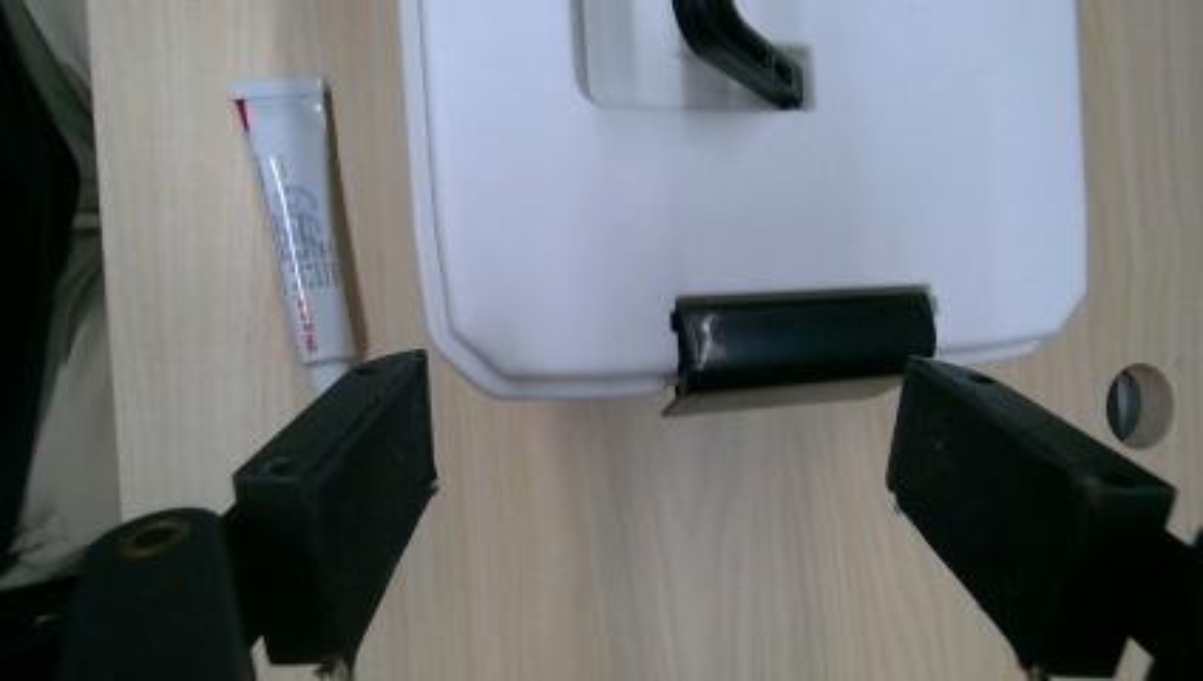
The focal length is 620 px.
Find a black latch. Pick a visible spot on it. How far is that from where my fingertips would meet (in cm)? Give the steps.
Where the fingertips would meet: at (648, 387), depth ≈ 11.2 cm
Black latch: at (804, 347), depth ≈ 14.7 cm
Forward = object depth − fingertip depth = 14.7 − 11.2 = 3.5 cm
Right of the fingertips ≈ 4.0 cm
Down from the fingertips ≈ -0.7 cm
Distance = √(forward² + right² + down²) = √(3.5² + 4.0² + (-0.7)²) = 5.4 cm
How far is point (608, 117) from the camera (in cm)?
13.9
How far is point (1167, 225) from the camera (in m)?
0.36
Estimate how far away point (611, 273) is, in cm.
13.9
